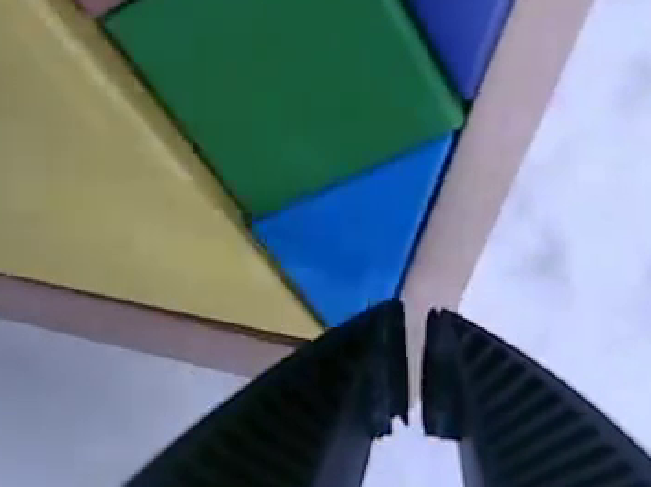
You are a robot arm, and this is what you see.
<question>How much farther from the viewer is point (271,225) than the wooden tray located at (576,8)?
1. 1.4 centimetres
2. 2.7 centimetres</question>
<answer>2. 2.7 centimetres</answer>
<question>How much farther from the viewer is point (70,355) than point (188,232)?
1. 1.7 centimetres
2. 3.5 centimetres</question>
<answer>2. 3.5 centimetres</answer>
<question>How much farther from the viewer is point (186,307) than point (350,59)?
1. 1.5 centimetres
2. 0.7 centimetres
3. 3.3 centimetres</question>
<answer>3. 3.3 centimetres</answer>
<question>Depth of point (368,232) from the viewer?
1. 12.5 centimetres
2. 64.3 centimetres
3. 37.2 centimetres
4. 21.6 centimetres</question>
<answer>1. 12.5 centimetres</answer>
